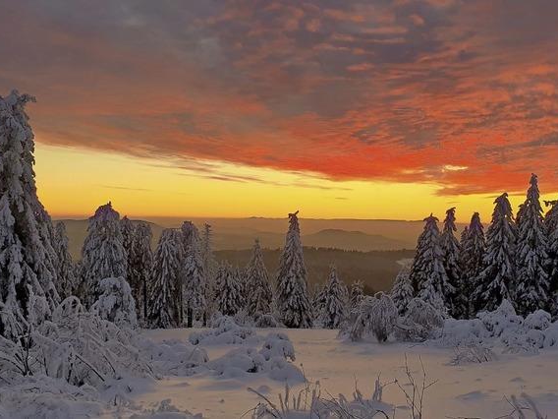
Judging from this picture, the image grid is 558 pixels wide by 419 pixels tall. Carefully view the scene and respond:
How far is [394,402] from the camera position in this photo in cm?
696

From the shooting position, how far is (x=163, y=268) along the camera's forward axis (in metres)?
44.3

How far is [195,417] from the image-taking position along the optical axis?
557cm

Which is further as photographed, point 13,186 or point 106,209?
point 106,209

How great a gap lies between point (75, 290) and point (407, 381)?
39015mm

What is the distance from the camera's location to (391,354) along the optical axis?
591 inches

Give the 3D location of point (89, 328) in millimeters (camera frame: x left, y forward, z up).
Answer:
(3450, 8661, -2162)

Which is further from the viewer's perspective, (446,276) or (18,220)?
(446,276)

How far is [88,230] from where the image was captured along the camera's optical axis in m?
35.6

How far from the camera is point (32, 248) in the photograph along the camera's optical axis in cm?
1671

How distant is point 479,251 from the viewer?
38.8 meters

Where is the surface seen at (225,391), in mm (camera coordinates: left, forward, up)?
(943, 8324, -3216)

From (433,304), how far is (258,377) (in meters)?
14.9

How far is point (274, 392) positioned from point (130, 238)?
36.5m

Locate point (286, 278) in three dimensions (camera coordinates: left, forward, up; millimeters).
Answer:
(-704, 44400, -6539)

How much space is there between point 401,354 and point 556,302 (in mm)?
25261

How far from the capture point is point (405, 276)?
1311 inches

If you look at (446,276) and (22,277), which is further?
(446,276)

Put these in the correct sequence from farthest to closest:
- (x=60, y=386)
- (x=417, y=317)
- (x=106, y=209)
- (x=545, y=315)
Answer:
1. (x=106, y=209)
2. (x=417, y=317)
3. (x=545, y=315)
4. (x=60, y=386)

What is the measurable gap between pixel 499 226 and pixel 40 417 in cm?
3511

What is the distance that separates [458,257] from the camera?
3758 cm

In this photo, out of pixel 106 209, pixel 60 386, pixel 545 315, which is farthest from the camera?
pixel 106 209

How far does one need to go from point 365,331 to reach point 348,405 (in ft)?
46.6
